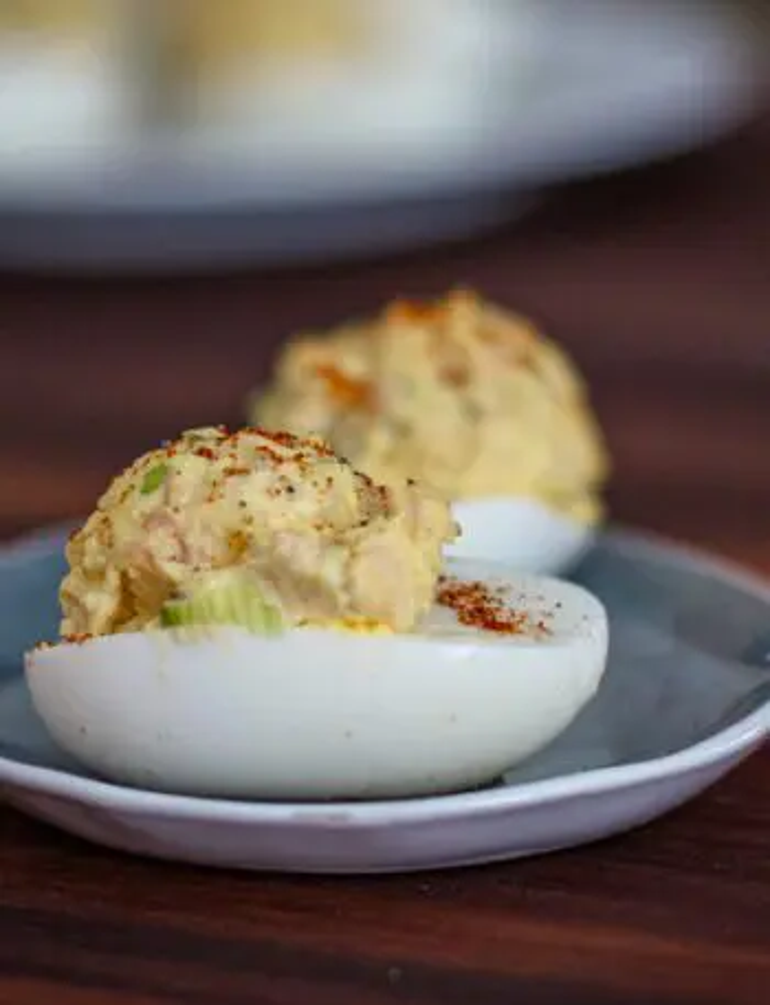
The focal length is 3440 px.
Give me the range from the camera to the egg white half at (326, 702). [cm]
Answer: 32.4 cm.
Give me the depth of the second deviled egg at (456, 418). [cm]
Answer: 41.5 cm.
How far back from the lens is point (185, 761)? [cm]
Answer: 32.8 cm.
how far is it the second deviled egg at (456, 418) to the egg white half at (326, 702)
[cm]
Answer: 9.6 cm.
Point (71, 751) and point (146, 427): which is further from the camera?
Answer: Point (146, 427).
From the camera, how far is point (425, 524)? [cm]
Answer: 33.9 cm.
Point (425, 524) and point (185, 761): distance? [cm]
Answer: 3.4 cm.
